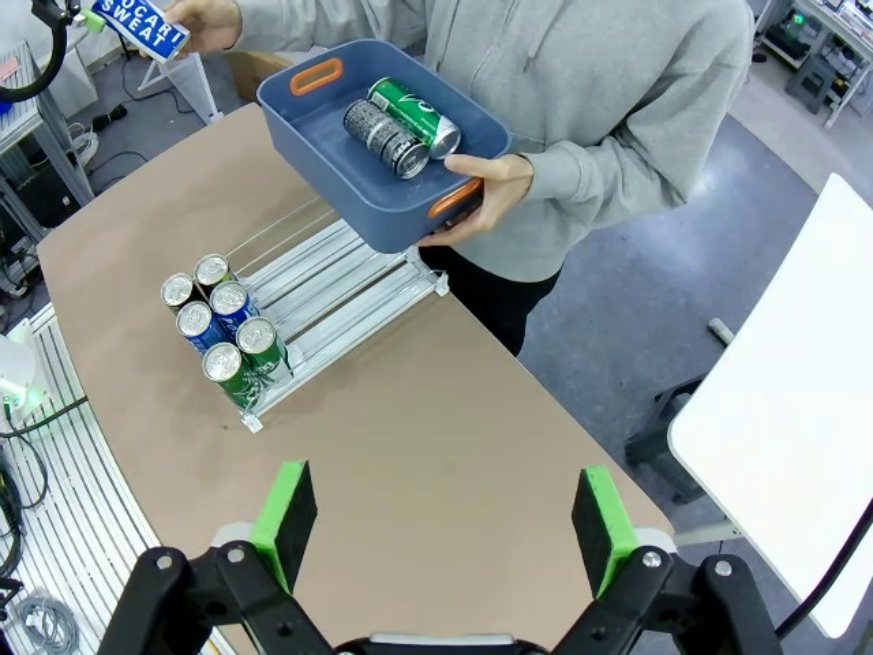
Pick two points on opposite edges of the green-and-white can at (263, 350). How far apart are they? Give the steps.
Real span ≈ 4.7 cm
Edge pixels: (248, 359), (280, 340)
Apparent span = sqrt((280 - 248)^2 + (359 - 340)^2) = 37 px
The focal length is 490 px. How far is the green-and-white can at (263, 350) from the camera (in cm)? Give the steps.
Distance = focal length * real span / apparent span = 490 * 4.7 / 37 = 62.2 cm
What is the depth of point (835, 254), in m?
0.915
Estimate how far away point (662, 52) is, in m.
0.444
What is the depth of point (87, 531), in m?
0.700
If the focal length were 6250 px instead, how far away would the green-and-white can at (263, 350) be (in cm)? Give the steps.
Distance = focal length * real span / apparent span = 6250 * 4.7 / 37 = 793.9 cm
